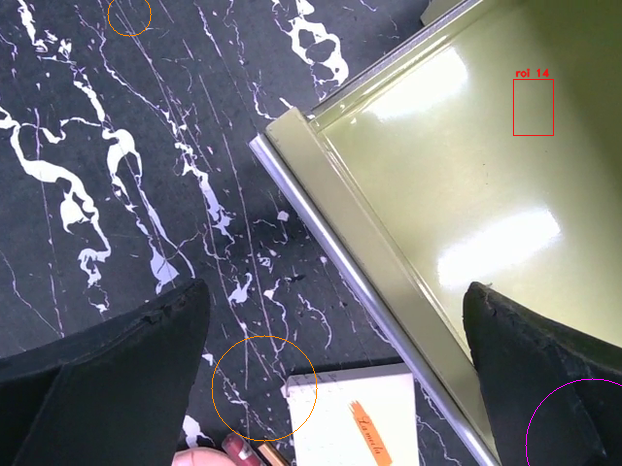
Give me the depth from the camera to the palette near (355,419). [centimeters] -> 26.1 cm
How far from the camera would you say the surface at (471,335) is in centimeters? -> 13.3 cm
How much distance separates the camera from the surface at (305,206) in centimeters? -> 12.5 cm
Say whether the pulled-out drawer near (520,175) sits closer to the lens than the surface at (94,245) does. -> yep
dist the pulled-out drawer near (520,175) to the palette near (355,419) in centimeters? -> 17.6 cm
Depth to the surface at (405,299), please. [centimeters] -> 12.7 cm
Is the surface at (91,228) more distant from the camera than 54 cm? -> nope
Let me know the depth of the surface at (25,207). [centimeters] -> 25.7 cm
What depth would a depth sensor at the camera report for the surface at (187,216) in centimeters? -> 25.6 cm
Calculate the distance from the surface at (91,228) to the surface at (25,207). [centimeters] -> 3.9 cm
